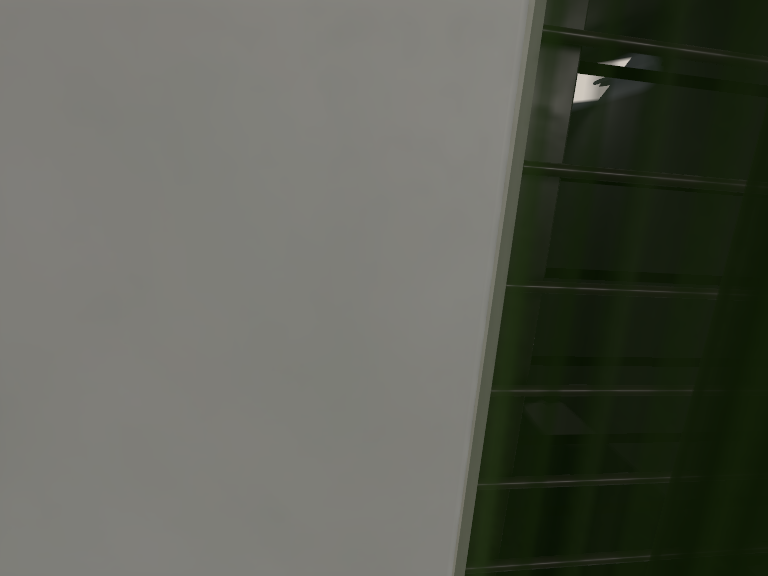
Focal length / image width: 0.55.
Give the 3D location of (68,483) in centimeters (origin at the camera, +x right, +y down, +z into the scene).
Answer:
(-17.1, 10.6, 23.4)

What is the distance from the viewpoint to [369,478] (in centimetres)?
26.1

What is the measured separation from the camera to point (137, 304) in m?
0.217

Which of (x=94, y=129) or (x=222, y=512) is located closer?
(x=94, y=129)

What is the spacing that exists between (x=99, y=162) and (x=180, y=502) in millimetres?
187

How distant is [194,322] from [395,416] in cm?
12.3

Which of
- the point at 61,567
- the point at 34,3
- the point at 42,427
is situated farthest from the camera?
the point at 61,567

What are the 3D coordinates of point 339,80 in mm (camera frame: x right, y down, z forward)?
(-21, -99, 206)

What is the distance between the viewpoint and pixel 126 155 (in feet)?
0.657

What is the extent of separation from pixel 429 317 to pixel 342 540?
0.500 ft

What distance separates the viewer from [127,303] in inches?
8.51

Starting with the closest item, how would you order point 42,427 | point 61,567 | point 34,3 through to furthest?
point 34,3
point 42,427
point 61,567

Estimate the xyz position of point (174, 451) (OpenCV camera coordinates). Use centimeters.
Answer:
(-11.6, 9.0, 23.9)

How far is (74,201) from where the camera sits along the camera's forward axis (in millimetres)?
202

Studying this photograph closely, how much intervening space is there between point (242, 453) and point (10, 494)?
0.121m

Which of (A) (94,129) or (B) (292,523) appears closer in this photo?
(A) (94,129)

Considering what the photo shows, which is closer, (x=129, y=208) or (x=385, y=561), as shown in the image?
(x=129, y=208)

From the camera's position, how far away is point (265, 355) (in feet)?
0.765

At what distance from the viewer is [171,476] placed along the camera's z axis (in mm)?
242

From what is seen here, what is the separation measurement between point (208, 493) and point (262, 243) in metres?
0.149

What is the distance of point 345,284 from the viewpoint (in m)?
0.230

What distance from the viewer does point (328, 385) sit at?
0.243 m

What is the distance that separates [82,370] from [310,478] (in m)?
0.136
